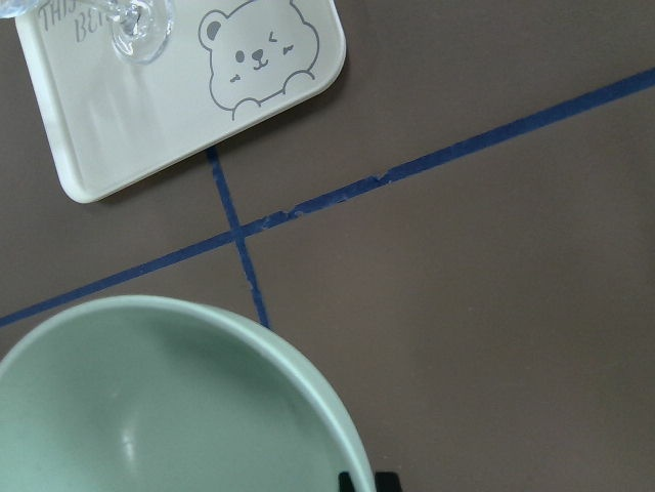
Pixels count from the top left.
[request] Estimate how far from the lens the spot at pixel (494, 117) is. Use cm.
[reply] 31.0 centimeters
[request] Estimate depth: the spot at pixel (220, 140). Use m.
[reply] 0.388 meters
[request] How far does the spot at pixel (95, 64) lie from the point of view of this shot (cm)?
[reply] 44.4 centimeters
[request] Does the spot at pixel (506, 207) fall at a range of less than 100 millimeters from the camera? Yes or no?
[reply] no
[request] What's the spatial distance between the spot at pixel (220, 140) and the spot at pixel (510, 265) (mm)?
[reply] 243 millimeters
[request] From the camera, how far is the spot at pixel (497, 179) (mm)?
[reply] 313 millimeters
